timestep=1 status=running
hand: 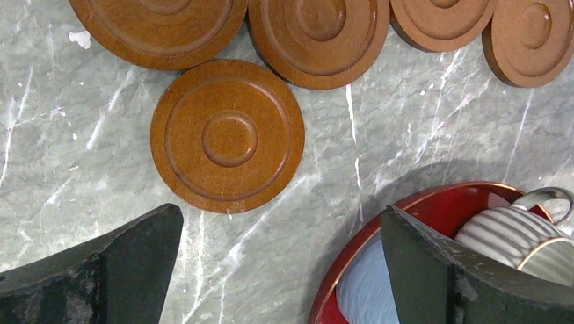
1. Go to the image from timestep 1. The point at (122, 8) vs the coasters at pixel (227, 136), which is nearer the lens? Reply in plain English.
For the point at (122, 8) versus the coasters at pixel (227, 136), closer to the camera is the point at (122, 8).
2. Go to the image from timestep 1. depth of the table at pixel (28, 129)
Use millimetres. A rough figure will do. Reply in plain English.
The picture puts the table at pixel (28, 129) at a depth of 238 mm.
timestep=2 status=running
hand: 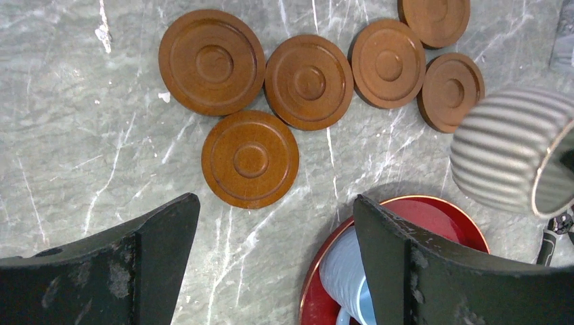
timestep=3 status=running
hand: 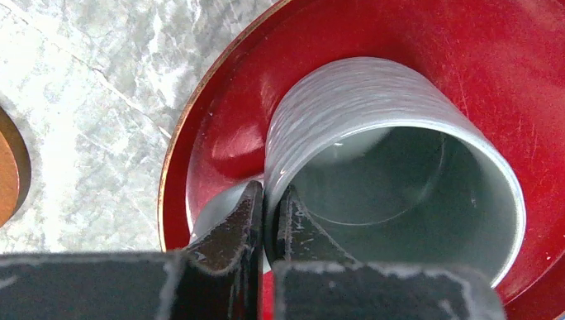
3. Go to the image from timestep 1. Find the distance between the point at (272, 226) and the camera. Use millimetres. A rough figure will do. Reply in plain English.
Looking through the camera, the point at (272, 226) is about 304 mm away.
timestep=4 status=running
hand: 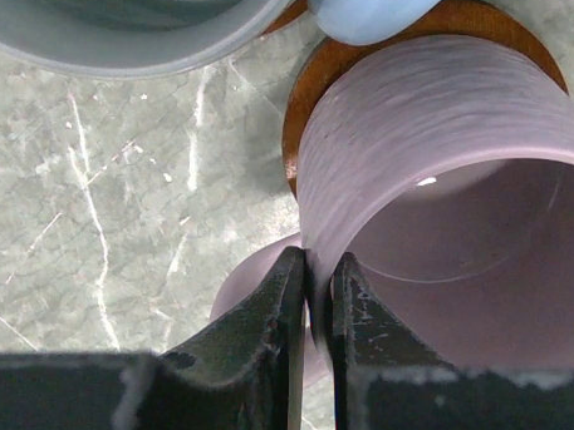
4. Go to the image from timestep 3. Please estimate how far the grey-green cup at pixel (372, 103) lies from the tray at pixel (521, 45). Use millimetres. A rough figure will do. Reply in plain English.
From the grey-green cup at pixel (372, 103) to the tray at pixel (521, 45) it is 130 mm.
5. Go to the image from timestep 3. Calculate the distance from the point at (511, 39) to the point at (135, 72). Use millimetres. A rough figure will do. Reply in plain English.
In the real scene, the point at (511, 39) and the point at (135, 72) are separated by 202 mm, point to point.
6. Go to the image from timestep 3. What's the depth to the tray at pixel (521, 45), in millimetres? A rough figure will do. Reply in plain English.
Measured from the camera, the tray at pixel (521, 45) is 190 mm away.
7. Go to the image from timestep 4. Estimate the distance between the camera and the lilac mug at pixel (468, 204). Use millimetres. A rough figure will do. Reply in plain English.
The lilac mug at pixel (468, 204) is at a depth of 196 mm.
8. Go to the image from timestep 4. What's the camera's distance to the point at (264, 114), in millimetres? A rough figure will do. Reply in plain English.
As far as I can tell, the point at (264, 114) is 211 mm from the camera.
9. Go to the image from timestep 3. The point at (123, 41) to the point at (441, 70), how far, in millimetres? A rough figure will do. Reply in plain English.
The 3D distance between the point at (123, 41) and the point at (441, 70) comes to 168 mm.
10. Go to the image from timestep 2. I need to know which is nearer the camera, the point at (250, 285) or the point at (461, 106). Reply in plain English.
Looking at the point at (250, 285) and the point at (461, 106), what sits nearer the lens is the point at (250, 285).
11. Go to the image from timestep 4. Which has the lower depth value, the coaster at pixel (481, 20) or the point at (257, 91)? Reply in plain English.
Measured from the camera, the closer of the coaster at pixel (481, 20) and the point at (257, 91) is the coaster at pixel (481, 20).
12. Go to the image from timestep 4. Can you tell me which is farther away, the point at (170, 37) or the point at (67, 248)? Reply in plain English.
Of the two, the point at (170, 37) and the point at (67, 248), the farther is the point at (67, 248).
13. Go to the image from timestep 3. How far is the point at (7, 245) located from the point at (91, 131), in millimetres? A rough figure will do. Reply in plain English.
Taking depth into account, the point at (7, 245) and the point at (91, 131) are 98 mm apart.
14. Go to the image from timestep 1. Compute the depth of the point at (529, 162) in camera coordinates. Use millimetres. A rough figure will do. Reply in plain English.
Relative to the camera, the point at (529, 162) sits at a depth of 380 mm.
